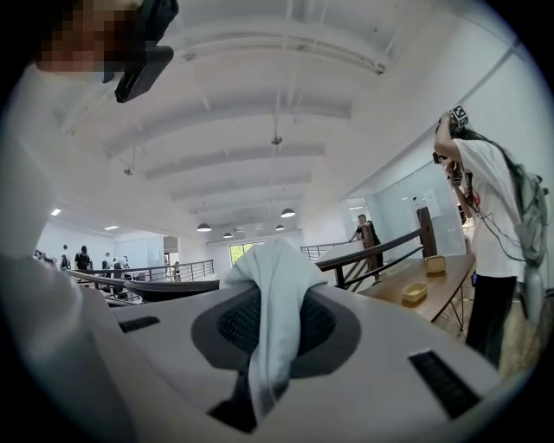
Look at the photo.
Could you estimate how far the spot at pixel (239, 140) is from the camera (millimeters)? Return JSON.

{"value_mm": 2889}

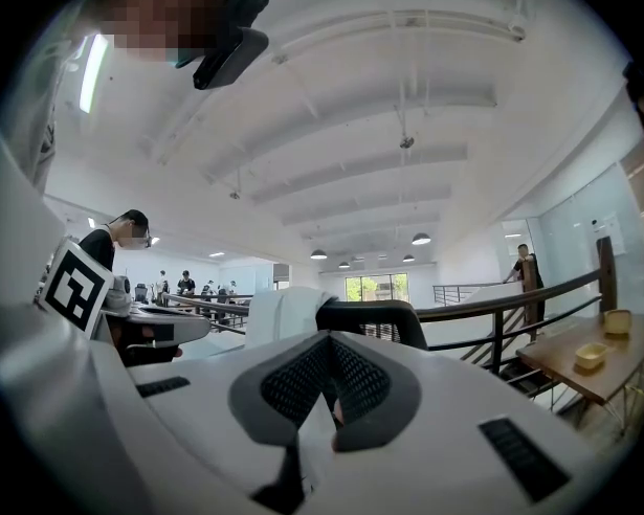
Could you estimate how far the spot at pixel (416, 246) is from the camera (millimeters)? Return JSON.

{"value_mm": 6249}

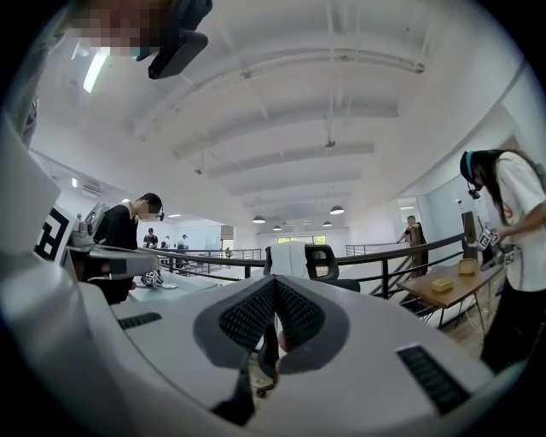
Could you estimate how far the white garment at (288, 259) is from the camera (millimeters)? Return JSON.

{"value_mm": 442}

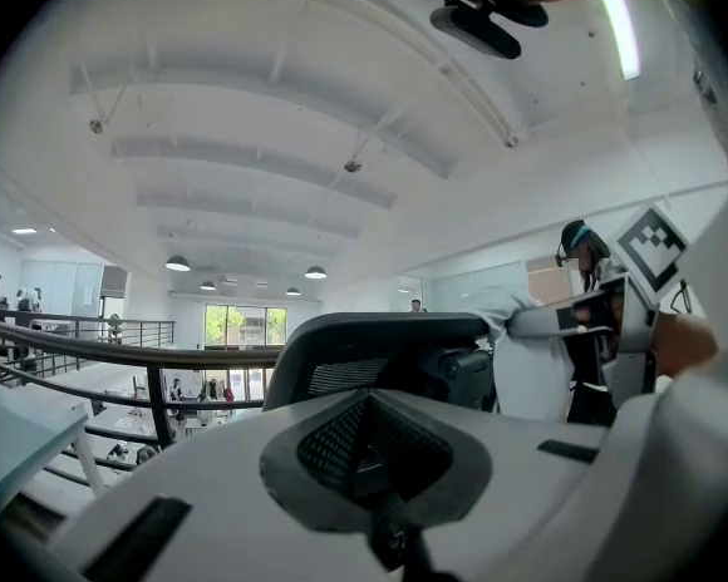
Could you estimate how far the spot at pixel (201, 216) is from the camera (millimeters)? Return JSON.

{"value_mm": 3461}

